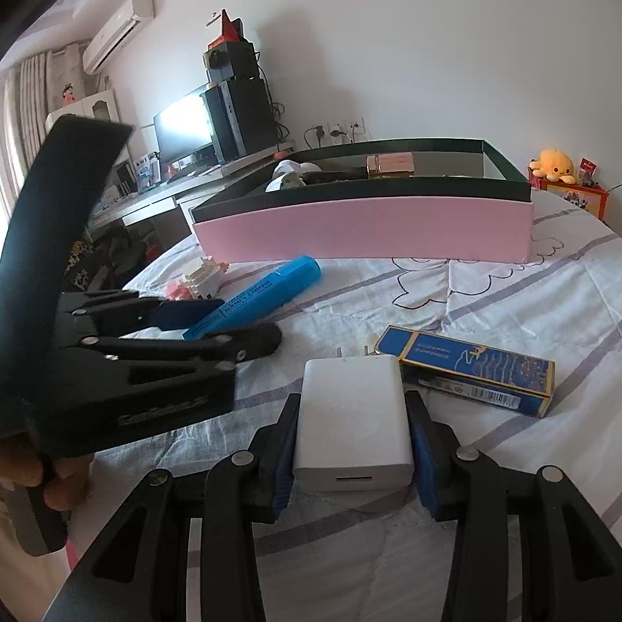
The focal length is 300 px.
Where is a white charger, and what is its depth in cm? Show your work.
Location: (354, 421)
Opposite edges: (297, 424), (407, 422)
Size in the image = sqrt((407 - 297)**2 + (424 - 422)**2) = 110 px
Real size ~ 3.7 cm
Depth = focal length * real size / size in the image = 300 * 3.7 / 110 = 10.1 cm
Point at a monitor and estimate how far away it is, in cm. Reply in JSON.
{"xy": [184, 125], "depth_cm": 110.5}
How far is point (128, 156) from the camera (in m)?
1.484
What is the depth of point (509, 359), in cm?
10.8
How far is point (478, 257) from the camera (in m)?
0.189
